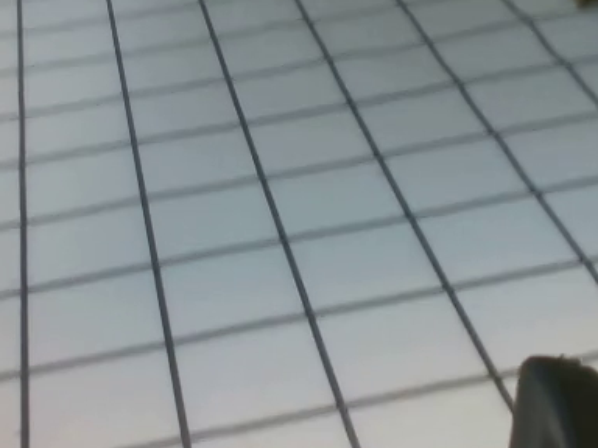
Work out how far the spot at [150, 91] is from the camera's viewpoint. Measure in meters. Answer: 0.433 meters
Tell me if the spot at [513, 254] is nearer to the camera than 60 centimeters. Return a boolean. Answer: True
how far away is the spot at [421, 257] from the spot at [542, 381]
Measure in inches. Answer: 9.1 inches
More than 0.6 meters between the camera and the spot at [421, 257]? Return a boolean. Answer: False
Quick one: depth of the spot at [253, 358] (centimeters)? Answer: 30.7 centimeters
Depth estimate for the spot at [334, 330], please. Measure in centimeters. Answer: 31.5 centimeters
